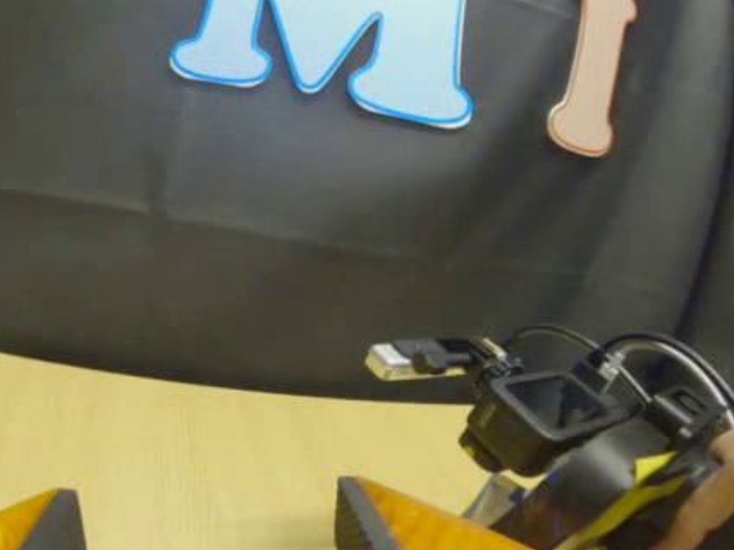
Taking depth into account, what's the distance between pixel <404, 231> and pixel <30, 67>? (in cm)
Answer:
59.6cm.
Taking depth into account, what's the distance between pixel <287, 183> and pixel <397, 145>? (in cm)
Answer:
17.7cm.
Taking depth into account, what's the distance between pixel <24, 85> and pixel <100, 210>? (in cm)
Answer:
22.5cm.
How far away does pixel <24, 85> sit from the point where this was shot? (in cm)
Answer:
57.6cm.
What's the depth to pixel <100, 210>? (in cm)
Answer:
65.6cm.
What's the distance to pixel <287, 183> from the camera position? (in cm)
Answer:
74.1cm.
